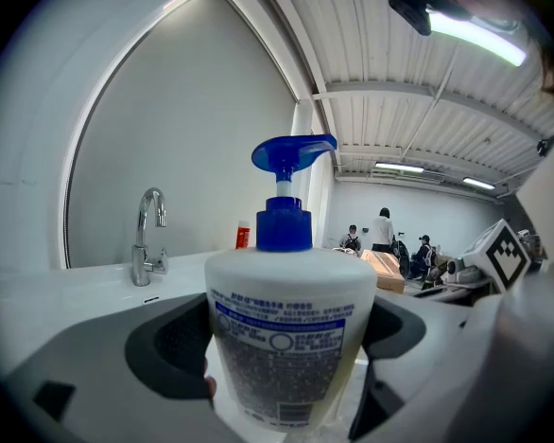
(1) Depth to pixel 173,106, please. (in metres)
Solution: 0.43
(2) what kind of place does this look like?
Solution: it's an indoor space with a sink and faucet on the left and a big room with a ribbed metal ceiling behind.
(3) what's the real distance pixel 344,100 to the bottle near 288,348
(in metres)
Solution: 2.70
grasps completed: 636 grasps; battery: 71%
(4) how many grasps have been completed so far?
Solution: 636 grasps have been completed so far.
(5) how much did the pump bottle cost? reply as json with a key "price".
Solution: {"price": "can't tell from the photo"}
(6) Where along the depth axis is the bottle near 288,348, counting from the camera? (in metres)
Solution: 0.05
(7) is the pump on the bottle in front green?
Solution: no, it's blue
